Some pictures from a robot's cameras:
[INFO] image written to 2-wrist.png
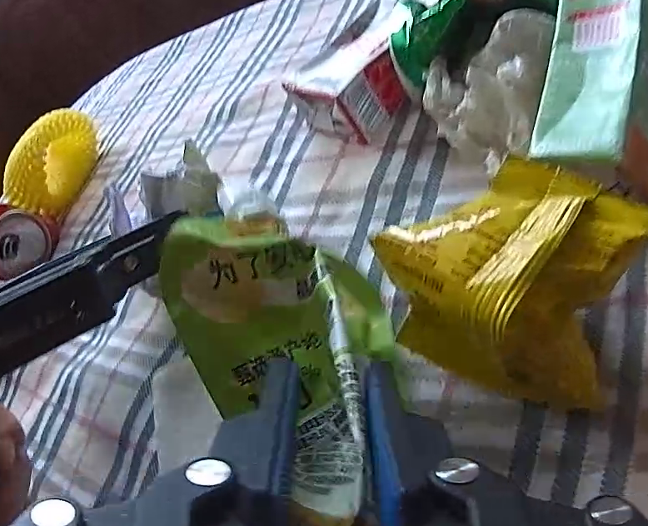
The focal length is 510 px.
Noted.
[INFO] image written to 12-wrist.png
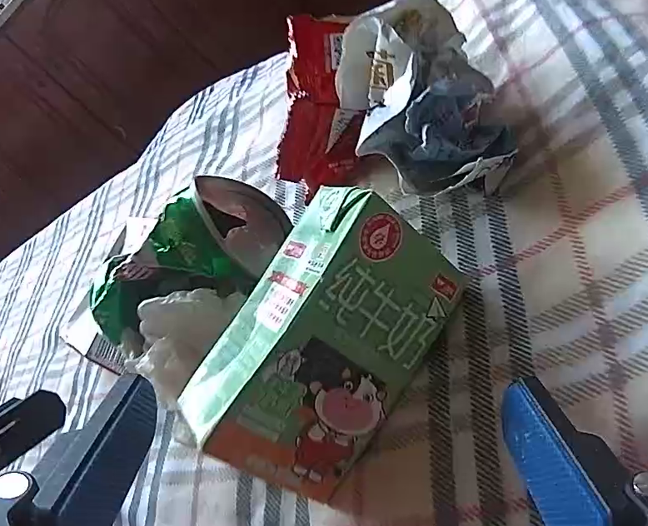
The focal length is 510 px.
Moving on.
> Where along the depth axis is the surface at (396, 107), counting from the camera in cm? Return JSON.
{"result_cm": 16.2}
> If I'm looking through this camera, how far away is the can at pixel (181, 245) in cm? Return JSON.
{"result_cm": 17.5}
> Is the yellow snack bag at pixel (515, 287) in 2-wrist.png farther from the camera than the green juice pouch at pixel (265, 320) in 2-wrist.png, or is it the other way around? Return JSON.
{"result": "green juice pouch"}
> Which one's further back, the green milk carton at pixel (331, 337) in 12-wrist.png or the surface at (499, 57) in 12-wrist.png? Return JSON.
{"result": "surface at (499, 57) in 12-wrist.png"}
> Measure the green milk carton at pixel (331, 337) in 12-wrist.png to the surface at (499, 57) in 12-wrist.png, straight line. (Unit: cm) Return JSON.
{"result_cm": 14.2}
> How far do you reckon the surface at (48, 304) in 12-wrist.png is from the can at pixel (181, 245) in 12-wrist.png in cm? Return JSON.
{"result_cm": 28.1}
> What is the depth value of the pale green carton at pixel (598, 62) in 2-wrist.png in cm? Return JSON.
{"result_cm": 11.2}
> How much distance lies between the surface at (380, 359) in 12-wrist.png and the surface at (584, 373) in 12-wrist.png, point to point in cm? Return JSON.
{"result_cm": 5.8}
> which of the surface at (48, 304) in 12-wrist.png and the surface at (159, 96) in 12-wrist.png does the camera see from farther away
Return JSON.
{"result": "surface at (159, 96) in 12-wrist.png"}
